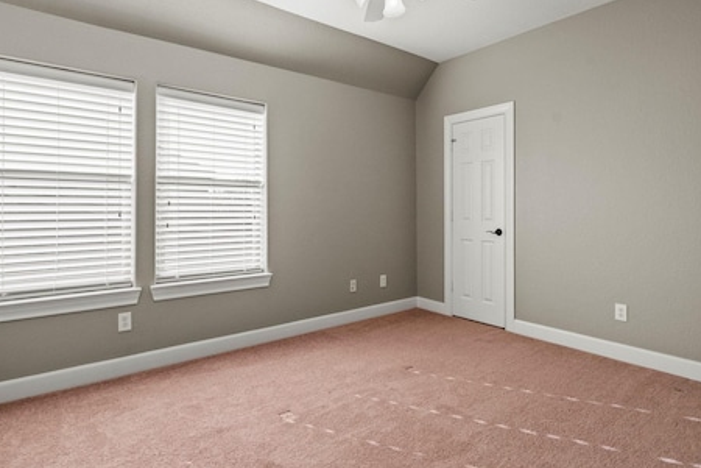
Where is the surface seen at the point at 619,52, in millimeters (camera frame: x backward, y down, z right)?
(-3369, -1409, 2086)

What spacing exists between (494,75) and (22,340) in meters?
4.33

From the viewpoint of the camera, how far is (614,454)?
2216 millimetres

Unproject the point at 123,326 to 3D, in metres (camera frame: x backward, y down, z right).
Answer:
(-3.30, 0.66, -1.62)

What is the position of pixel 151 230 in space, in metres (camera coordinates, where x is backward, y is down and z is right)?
(-3.41, -0.04, -1.49)

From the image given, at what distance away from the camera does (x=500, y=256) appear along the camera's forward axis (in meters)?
4.34

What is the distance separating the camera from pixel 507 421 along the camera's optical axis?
2.56 metres

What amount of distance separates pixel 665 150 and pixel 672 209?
1.40 ft

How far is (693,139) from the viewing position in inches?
119

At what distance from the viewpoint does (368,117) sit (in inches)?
184

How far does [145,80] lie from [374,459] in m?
2.95

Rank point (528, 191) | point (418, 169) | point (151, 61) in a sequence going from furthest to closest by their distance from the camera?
1. point (418, 169)
2. point (528, 191)
3. point (151, 61)

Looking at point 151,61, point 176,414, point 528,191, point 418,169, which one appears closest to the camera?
point 176,414

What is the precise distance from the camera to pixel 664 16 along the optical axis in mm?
3104

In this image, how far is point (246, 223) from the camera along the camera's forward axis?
395cm

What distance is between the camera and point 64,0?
2825 millimetres

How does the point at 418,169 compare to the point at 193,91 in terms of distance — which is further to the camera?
the point at 418,169

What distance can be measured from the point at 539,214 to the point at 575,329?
1011mm

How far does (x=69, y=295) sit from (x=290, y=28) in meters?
2.60

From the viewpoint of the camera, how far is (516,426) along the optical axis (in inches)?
98.5

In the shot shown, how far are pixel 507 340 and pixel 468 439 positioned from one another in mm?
1804

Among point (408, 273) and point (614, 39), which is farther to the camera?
point (408, 273)
